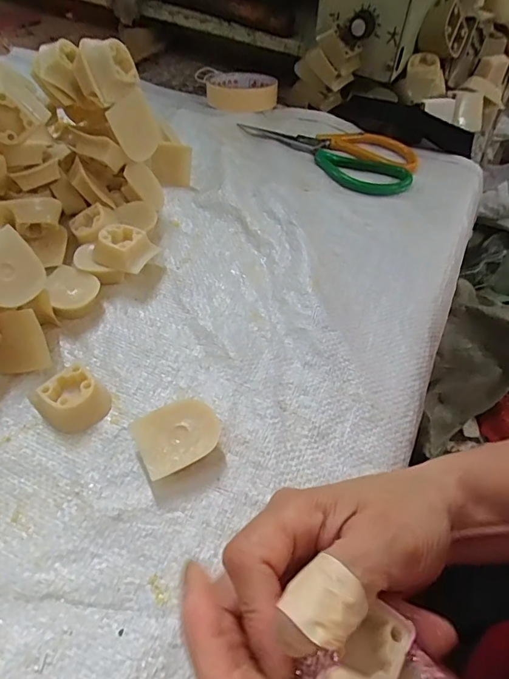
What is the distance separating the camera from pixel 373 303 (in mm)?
362

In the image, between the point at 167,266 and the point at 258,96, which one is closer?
the point at 167,266

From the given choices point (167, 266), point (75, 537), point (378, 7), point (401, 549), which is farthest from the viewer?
point (378, 7)

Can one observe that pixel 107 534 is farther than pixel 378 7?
No

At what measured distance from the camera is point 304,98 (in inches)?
21.77

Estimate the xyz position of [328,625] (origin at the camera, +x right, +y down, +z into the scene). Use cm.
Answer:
(2.2, 8.5, 13.7)

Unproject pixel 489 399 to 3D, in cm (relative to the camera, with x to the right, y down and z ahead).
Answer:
(51.6, 13.2, 100.7)

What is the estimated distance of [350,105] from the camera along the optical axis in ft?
1.737

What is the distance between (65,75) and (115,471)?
11.55 inches

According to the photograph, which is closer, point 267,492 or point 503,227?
point 267,492

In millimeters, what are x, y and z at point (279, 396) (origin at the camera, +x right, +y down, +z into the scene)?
(16, 38, 301)

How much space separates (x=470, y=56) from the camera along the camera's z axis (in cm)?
58.1

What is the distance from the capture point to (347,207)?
43.6 cm

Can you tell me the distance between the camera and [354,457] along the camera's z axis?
279 mm

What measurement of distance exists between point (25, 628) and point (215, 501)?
10.5cm

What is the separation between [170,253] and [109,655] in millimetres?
274

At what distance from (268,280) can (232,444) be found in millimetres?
146

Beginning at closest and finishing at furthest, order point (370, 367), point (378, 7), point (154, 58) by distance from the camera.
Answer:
1. point (370, 367)
2. point (378, 7)
3. point (154, 58)

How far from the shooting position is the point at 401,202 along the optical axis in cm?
44.9

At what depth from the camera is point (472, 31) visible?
1.894 ft

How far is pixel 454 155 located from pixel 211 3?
0.367 metres

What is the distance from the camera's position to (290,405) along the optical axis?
29.7 cm
